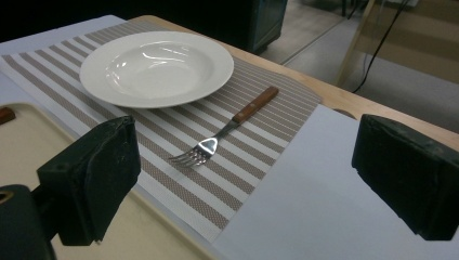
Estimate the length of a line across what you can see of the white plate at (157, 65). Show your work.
Actual size ≈ 20.8 cm
Edges: (80, 69), (233, 69)
Size in the image = 233 − 80 = 153 px
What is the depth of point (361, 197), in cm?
24.4
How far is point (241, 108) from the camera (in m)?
0.333
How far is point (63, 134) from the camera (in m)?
0.262
